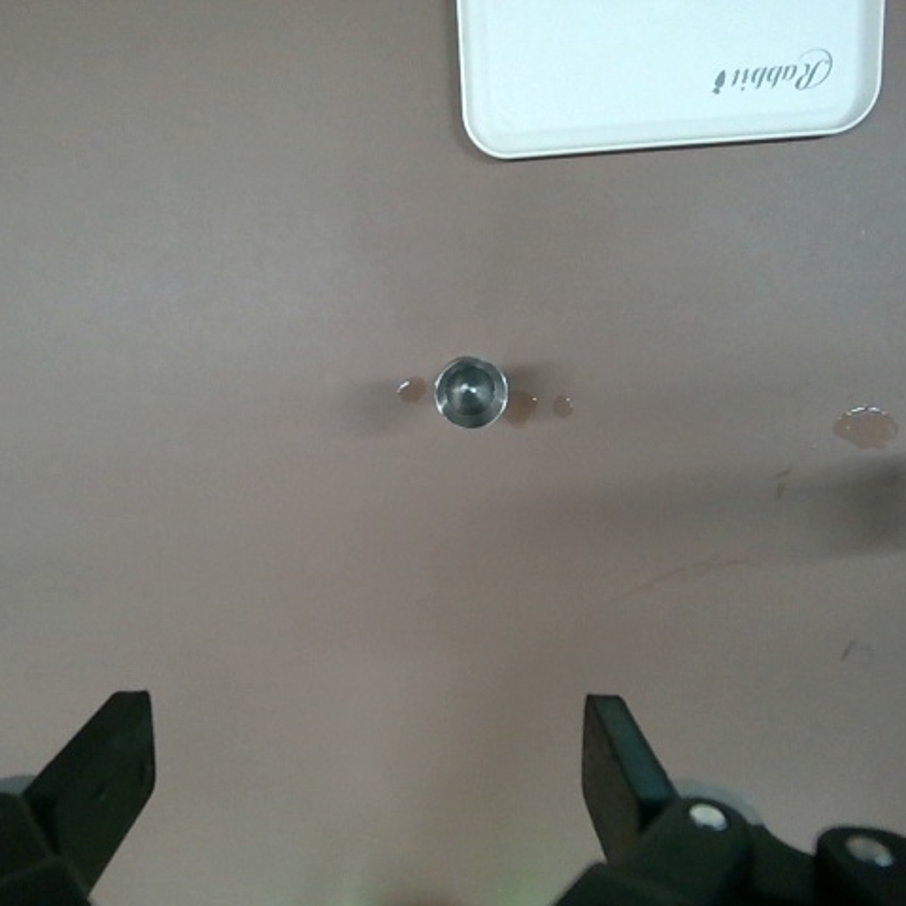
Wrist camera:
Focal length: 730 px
Along the gripper's pointing direction, the small metal jigger at 469,395 lies ahead of the fingertips by 43.8 cm.
For the TCP to aim directly at the small metal jigger at 469,395, the required in-plane correction is 5.4 cm to the right and 7.7 cm up.
